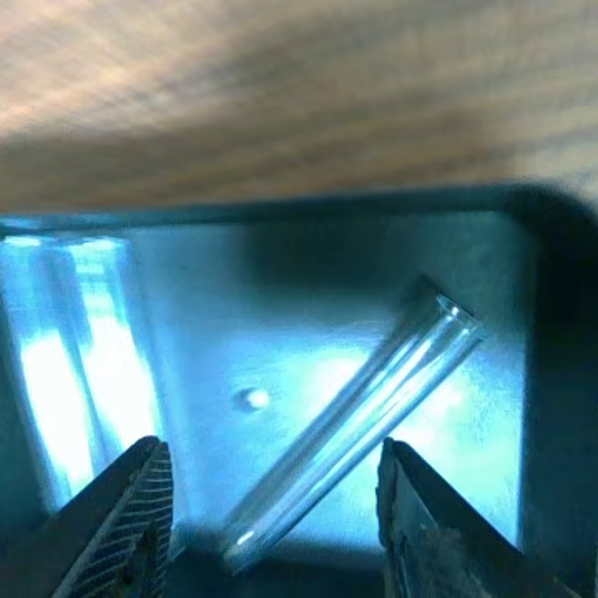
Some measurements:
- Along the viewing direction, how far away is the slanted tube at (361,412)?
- 16.8 centimeters, roughly.
